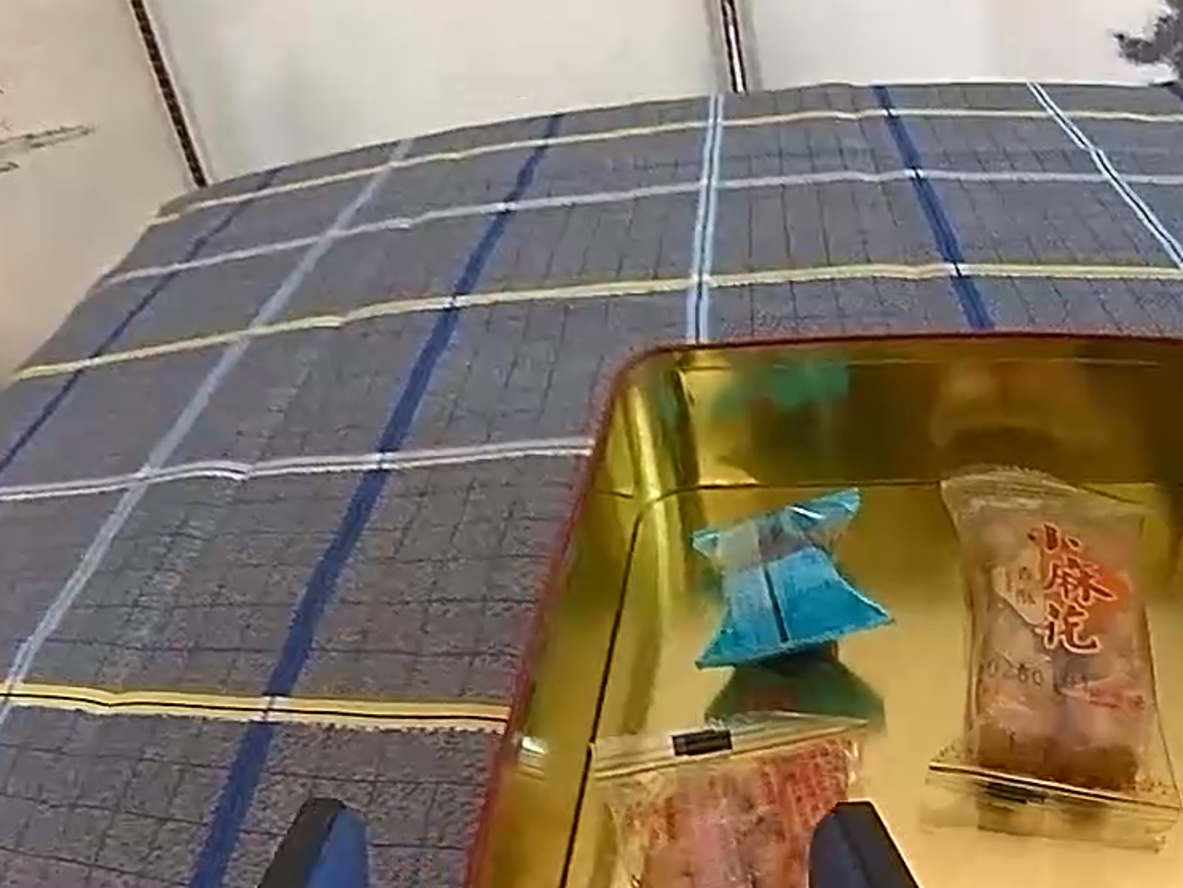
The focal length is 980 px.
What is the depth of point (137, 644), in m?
0.280
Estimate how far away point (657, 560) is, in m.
0.258
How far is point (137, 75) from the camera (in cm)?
75.7
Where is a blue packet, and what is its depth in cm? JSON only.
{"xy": [793, 598], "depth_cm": 21.5}
